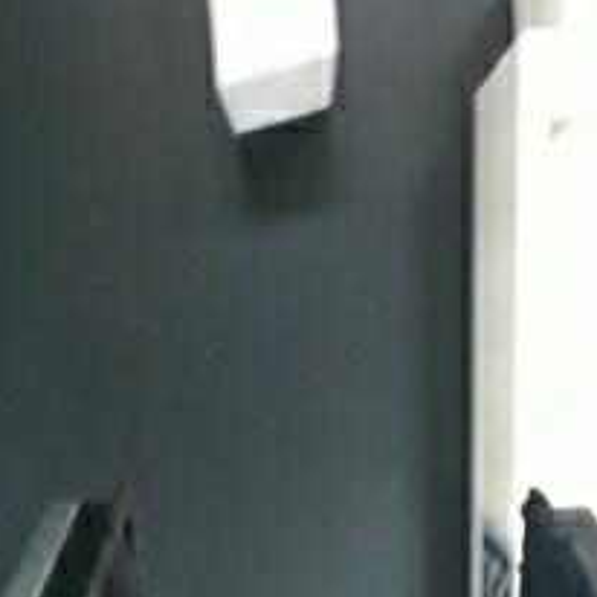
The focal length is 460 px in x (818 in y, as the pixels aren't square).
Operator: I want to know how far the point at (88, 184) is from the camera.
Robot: 5.7in.
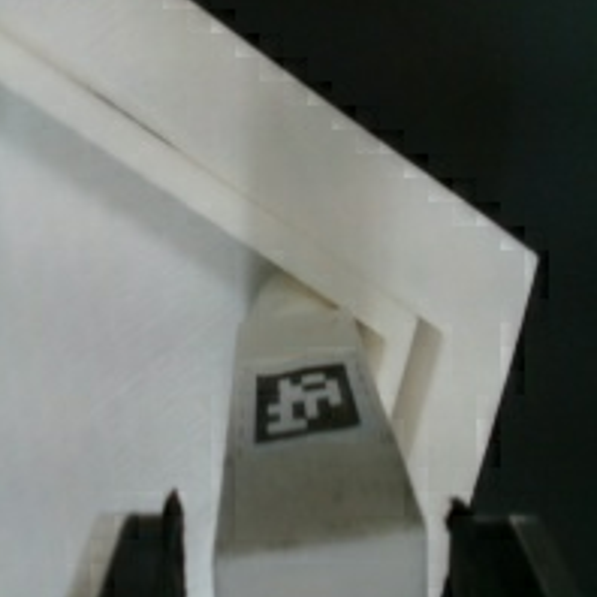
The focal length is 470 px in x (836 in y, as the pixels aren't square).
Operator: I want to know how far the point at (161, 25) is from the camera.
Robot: 4.6in.
